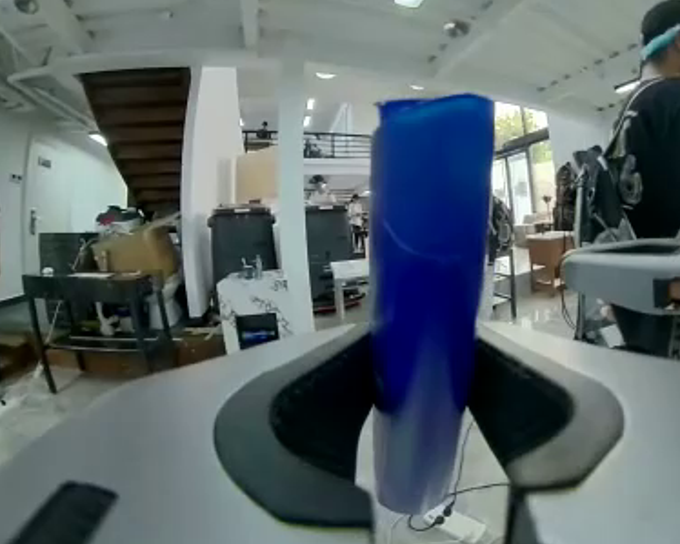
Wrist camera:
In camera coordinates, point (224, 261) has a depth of 239.7 centimetres.
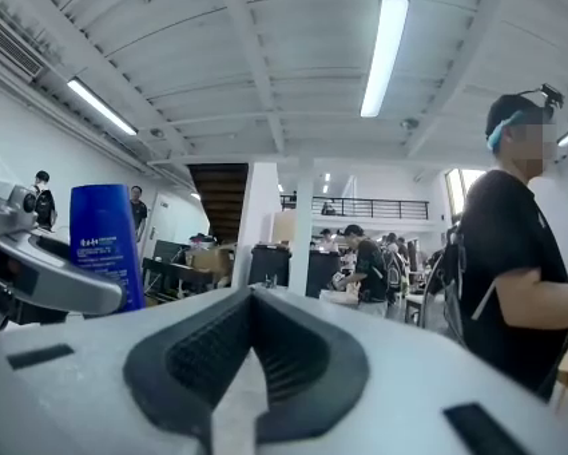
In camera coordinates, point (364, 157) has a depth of 252.8 centimetres.
